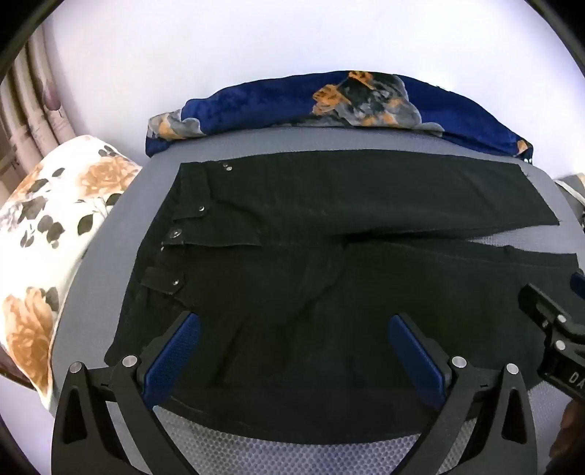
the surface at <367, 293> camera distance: 20cm.
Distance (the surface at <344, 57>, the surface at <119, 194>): 59cm.
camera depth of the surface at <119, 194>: 39cm.
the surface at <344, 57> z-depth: 35cm.
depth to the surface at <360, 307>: 20cm.
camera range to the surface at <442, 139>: 38cm.
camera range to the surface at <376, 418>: 13cm.
